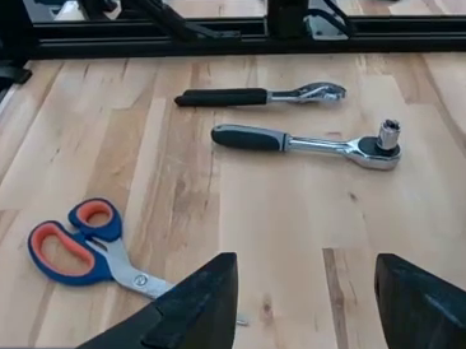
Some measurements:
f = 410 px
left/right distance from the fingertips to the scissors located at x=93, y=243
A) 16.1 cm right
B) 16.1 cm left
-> B
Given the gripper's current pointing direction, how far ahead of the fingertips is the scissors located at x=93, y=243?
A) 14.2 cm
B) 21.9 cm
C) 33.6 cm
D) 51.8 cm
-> B
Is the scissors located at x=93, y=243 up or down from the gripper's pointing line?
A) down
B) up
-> A
